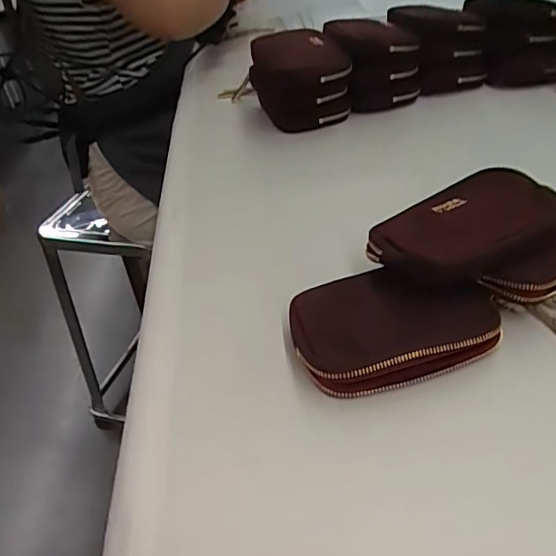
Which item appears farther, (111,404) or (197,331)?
(111,404)

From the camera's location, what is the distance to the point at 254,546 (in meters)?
0.295

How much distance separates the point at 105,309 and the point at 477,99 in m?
1.643

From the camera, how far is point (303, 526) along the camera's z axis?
0.987ft

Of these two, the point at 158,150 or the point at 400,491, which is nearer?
the point at 400,491

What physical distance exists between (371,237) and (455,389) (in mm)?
118

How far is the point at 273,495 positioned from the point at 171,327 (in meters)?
0.131

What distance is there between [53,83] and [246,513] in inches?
32.98

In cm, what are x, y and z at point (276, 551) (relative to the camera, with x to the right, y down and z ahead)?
(-0.1, 15.0, 29.6)

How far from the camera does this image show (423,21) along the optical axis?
22.09 inches

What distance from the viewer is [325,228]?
47.1 centimetres

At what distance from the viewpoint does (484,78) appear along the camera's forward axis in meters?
0.618

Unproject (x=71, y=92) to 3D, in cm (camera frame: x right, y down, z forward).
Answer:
(-33.1, -29.8, 86.9)

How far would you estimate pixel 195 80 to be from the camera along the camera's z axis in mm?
778

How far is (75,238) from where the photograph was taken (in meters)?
1.073

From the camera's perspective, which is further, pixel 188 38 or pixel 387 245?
pixel 188 38

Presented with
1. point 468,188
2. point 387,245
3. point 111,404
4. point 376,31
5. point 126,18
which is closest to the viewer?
point 387,245

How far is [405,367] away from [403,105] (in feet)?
1.333

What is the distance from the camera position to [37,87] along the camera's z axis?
0.950 meters

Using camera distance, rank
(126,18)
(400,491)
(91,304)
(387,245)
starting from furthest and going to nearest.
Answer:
(91,304)
(126,18)
(387,245)
(400,491)

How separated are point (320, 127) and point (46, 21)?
49.6cm

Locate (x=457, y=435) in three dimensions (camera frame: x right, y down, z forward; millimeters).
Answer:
(100, 88, 303)

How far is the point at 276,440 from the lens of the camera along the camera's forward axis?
0.315m
